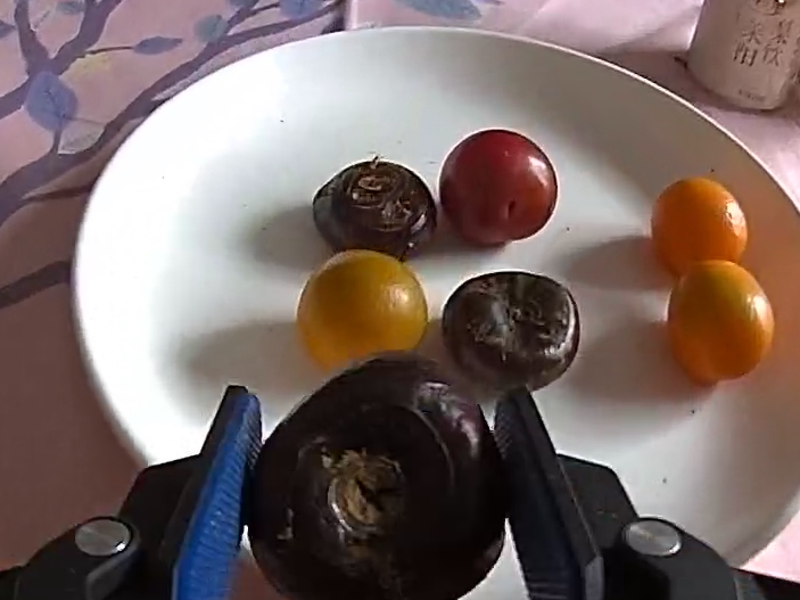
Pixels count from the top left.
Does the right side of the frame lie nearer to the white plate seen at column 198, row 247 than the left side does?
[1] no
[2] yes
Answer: [1] no
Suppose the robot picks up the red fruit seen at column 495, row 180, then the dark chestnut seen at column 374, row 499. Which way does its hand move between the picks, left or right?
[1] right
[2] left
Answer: [2] left
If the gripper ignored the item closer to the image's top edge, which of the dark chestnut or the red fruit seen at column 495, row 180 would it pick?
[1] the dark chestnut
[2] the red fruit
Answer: [1] the dark chestnut
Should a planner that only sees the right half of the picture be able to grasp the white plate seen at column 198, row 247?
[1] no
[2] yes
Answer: [1] no
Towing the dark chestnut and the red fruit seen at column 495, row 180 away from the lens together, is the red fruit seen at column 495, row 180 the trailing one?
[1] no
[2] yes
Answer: [1] no
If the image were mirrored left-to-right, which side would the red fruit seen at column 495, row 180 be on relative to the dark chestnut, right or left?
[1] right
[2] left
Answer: [2] left
